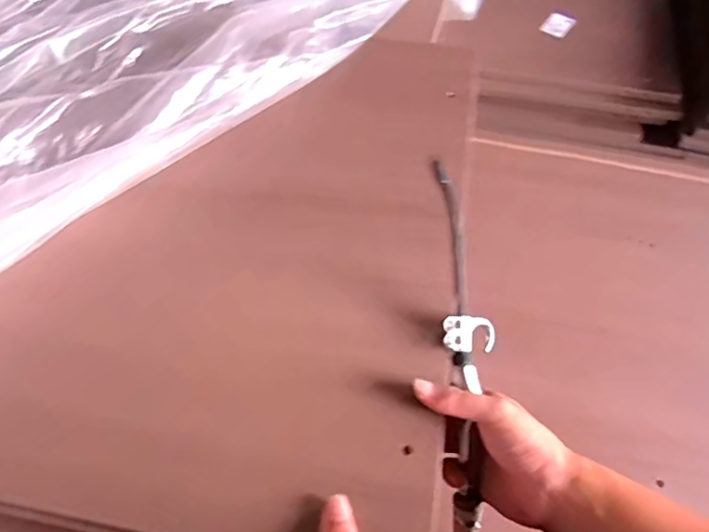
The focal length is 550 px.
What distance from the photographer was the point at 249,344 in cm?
47.4

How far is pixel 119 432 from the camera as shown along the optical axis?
0.431 meters

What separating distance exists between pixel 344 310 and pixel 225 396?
0.122 m

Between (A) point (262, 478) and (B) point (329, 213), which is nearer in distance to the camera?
(A) point (262, 478)

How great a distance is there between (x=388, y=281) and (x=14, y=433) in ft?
1.056

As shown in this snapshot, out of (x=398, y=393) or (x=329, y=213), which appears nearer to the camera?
(x=398, y=393)

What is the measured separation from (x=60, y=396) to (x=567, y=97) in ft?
3.081

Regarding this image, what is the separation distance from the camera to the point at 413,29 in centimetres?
78.6

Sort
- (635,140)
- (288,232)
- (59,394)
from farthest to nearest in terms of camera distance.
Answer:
(635,140) > (288,232) > (59,394)

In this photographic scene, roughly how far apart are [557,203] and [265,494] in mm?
541

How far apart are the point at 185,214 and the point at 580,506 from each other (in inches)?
16.42

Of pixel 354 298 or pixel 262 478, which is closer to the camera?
pixel 262 478

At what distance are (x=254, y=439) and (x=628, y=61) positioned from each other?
104.3cm

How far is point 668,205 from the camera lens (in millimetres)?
749

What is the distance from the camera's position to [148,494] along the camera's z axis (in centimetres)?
40.4

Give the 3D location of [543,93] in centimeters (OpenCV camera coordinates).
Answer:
(34.4, -31.6, 99.8)

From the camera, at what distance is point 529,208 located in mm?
743

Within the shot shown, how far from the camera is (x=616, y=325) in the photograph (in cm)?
69.1

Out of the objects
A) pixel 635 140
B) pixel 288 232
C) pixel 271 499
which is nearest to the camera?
pixel 271 499

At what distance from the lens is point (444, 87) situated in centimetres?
61.9

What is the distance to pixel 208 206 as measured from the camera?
54.4cm

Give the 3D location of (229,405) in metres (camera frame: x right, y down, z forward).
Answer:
(-0.102, 0.113, 0.444)

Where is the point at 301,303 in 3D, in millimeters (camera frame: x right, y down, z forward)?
(-48, 33, 489)
